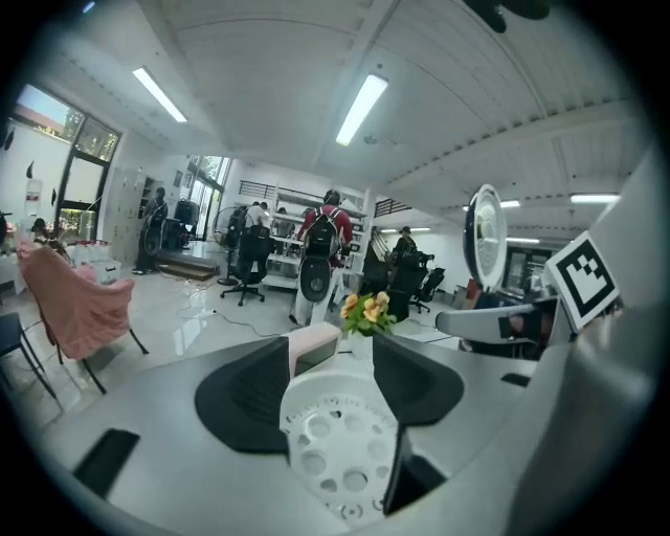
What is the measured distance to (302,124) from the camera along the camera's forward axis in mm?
2006

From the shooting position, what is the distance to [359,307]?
1.093ft

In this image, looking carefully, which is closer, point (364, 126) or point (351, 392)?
point (351, 392)

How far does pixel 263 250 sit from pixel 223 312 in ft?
3.219

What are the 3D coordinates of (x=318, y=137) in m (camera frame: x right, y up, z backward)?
(-0.221, 2.081, -2.233)

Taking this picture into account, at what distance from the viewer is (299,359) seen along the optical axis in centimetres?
23.3

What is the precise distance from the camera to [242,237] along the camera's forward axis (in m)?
1.936

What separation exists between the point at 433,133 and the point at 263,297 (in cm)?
352.5

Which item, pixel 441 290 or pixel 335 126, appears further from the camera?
pixel 441 290

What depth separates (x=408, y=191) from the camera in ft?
12.209

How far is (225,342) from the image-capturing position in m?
1.225

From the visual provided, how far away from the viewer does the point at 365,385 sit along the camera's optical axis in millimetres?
221

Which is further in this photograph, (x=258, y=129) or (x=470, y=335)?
(x=258, y=129)

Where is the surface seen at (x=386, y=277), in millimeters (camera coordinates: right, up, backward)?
(954, -278, -2659)

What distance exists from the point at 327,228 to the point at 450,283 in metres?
5.238

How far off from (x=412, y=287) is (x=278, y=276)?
2.697 meters

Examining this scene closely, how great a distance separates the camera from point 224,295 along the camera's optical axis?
2.069 metres
